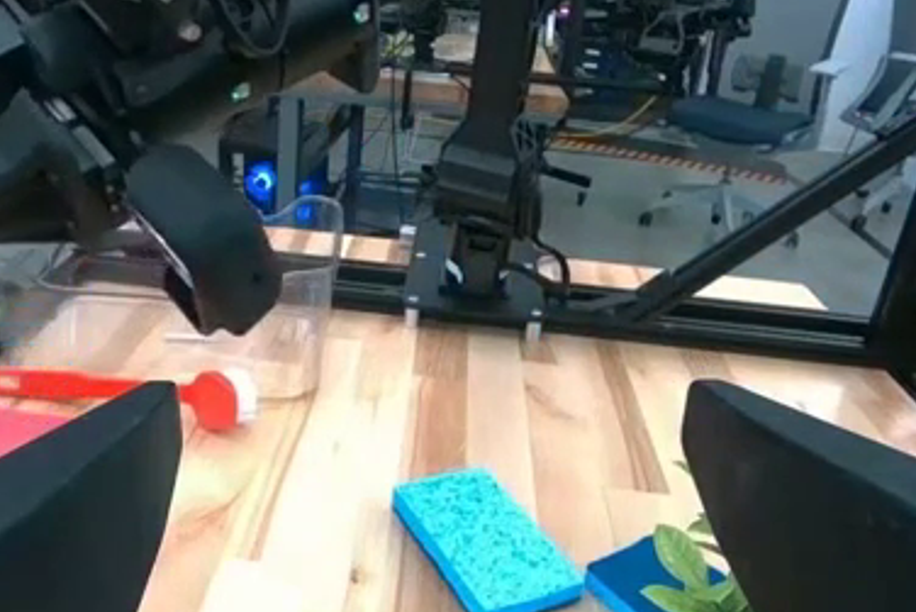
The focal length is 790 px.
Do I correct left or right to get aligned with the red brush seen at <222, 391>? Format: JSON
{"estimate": "left"}
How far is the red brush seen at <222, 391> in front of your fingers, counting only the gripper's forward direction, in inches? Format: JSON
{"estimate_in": 14.6}
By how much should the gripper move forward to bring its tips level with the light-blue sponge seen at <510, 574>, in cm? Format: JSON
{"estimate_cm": 23.4}
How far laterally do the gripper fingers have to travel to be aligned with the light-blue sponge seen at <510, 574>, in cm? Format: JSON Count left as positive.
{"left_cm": -6.3}
